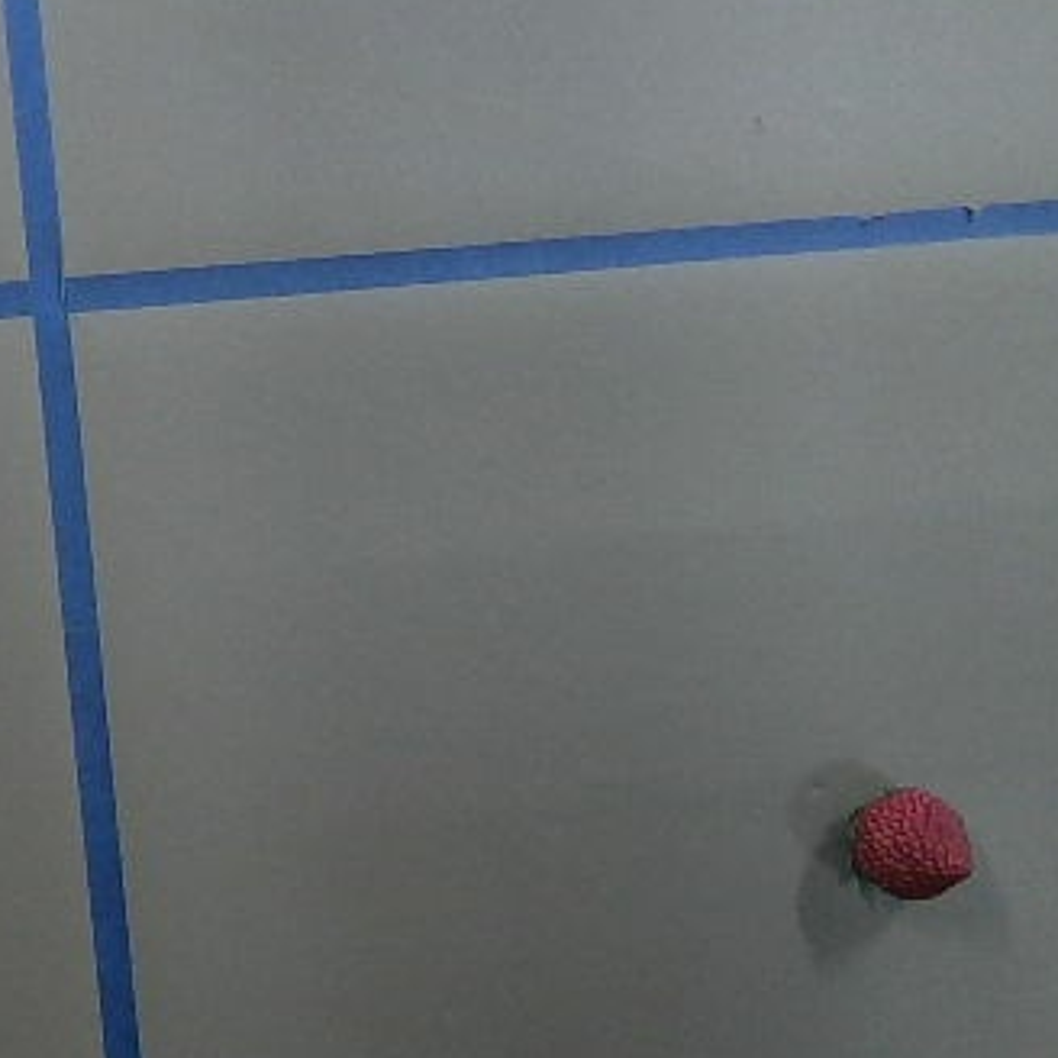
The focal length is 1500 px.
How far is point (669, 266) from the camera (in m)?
0.429
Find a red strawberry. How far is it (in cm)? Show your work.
Position in the image: (914, 849)
Endpoints: (912, 788), (912, 898)
Apparent size = 898 - 788 = 110 px
Physical size ~ 3.0 cm
Depth = focal length * physical size / apparent size = 1500 * 3.0 / 110 = 40.9 cm
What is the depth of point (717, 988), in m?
0.433
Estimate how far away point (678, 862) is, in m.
0.432
